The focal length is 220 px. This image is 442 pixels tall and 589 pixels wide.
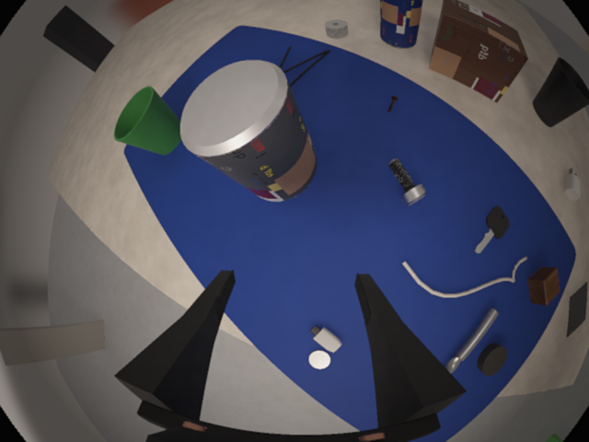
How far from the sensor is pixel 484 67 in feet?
0.428

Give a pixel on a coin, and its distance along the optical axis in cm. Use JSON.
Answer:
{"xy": [319, 359], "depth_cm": 17.0}

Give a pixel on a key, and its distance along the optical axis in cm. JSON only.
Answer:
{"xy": [494, 226], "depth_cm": 14.5}

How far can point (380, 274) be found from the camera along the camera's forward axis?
172 millimetres

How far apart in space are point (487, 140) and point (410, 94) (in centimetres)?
10.2

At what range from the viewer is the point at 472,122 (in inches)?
6.53

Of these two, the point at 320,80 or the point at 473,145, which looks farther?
the point at 320,80

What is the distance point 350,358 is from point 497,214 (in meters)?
0.200

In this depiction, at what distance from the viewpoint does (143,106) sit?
0.222m

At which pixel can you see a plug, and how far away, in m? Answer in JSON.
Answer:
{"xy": [326, 338], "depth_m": 0.169}

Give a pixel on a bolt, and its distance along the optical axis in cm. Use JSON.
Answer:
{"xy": [407, 183], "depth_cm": 16.4}

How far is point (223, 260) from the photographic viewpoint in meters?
0.212

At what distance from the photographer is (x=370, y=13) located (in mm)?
227

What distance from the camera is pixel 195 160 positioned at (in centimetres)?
24.4

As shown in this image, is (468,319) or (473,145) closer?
(468,319)

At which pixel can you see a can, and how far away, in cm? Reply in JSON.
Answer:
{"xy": [251, 130], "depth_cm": 9.9}

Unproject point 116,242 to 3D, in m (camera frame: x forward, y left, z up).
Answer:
(0.273, 0.296, -0.036)

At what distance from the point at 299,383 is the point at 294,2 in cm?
60.9

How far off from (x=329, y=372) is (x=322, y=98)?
284 millimetres

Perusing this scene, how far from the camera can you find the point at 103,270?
4.315 feet

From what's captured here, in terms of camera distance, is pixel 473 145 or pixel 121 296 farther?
pixel 121 296

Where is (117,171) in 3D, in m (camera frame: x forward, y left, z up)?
(0.304, 0.335, 0.093)
